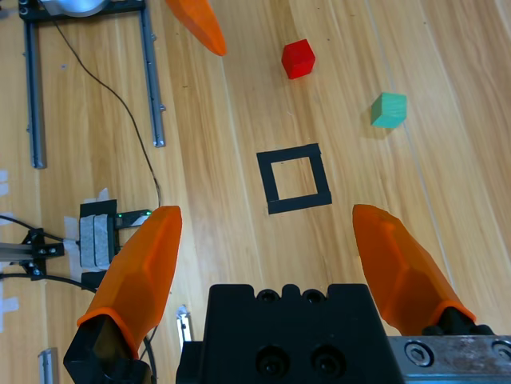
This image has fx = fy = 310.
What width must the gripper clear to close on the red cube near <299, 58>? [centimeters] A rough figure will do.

5 cm.

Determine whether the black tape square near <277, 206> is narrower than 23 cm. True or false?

True.

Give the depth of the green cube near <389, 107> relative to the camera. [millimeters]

488 mm.

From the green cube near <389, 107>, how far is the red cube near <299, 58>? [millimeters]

162 mm.

